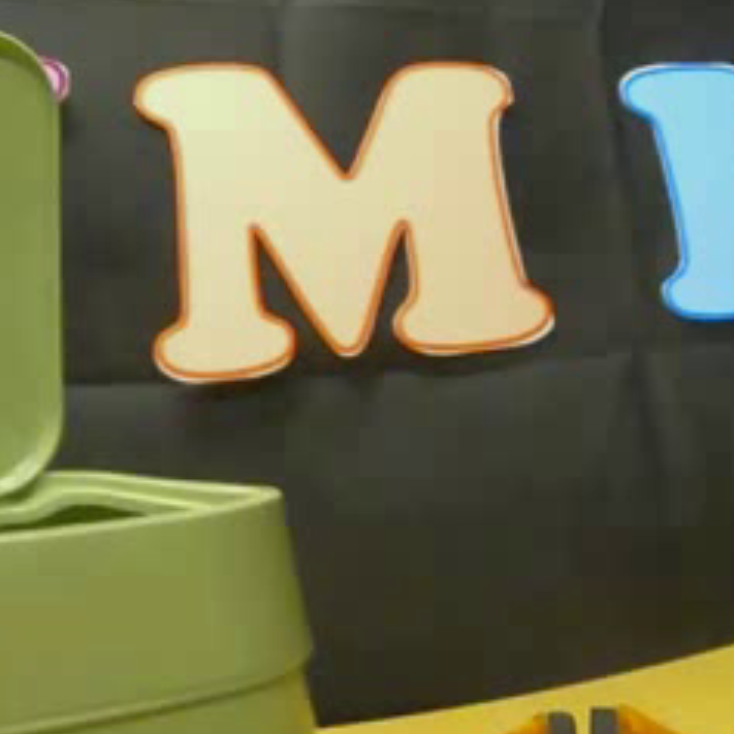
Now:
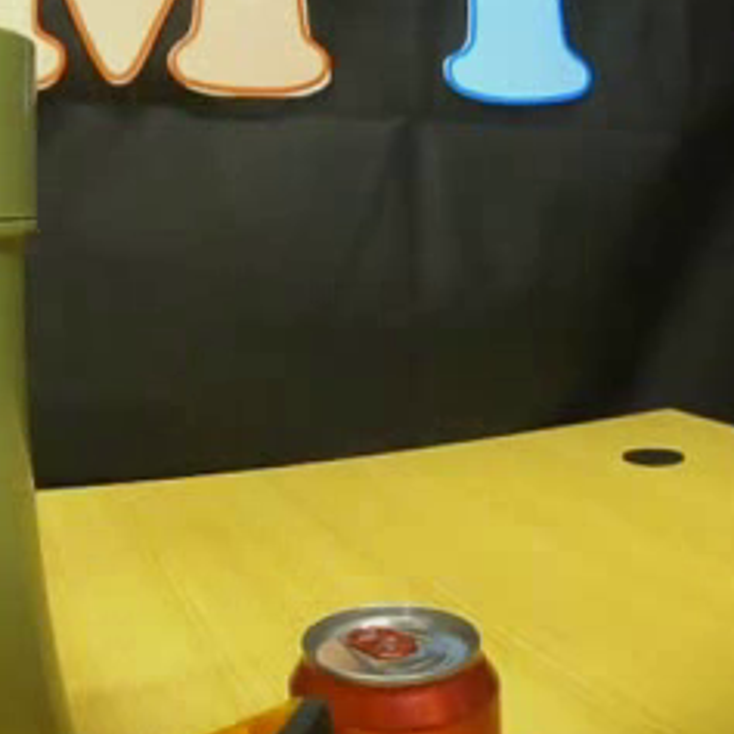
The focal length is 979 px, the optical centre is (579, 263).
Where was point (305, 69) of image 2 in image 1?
[527, 316]
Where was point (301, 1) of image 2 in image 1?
[513, 248]
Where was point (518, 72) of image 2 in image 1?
out of view
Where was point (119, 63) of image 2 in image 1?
[347, 336]
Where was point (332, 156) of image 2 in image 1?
[567, 393]
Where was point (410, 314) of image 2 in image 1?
[667, 528]
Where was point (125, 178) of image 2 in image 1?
[369, 441]
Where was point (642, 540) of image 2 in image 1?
out of view
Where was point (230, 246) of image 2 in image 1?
[483, 487]
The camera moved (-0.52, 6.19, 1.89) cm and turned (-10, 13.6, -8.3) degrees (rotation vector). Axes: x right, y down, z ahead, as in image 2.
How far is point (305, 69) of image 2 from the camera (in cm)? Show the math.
Match in image 1: (527, 316)
Lens distortion: too large to triangulate
Depth: about 78.6 cm
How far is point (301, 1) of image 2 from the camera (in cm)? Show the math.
Match in image 1: (513, 248)
Lens distortion: too large to triangulate
Depth: about 78.2 cm
